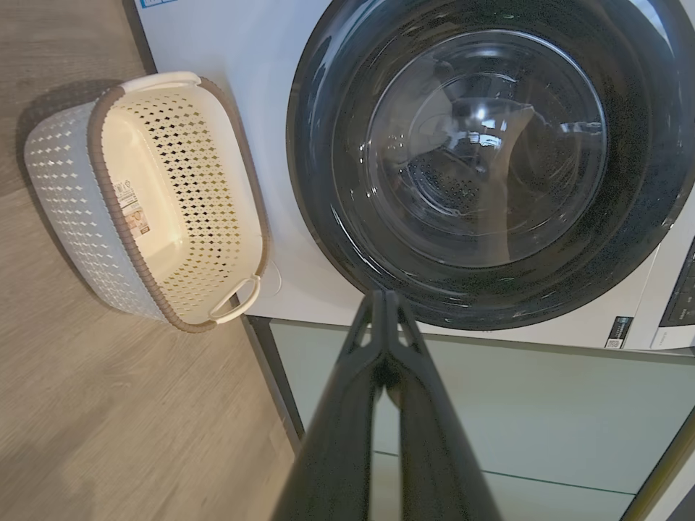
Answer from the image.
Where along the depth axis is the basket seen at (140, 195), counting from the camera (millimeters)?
544 millimeters.

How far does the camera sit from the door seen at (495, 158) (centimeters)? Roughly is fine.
44 centimeters.

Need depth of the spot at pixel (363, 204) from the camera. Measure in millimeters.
501 millimeters.

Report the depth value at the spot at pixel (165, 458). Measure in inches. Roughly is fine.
24 inches.

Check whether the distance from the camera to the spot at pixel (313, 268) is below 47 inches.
Yes.

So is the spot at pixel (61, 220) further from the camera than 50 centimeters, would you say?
No.

